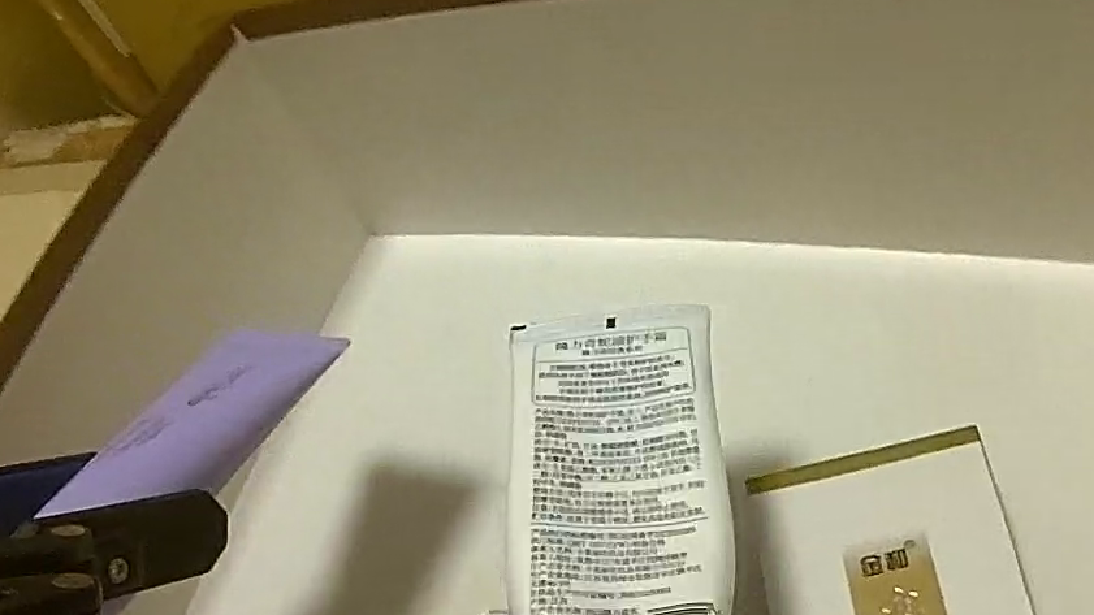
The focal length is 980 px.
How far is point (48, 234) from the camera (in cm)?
106.2
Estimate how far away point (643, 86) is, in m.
0.28
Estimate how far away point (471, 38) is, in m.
0.28
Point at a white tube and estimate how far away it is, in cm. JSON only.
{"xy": [621, 512], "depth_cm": 16.5}
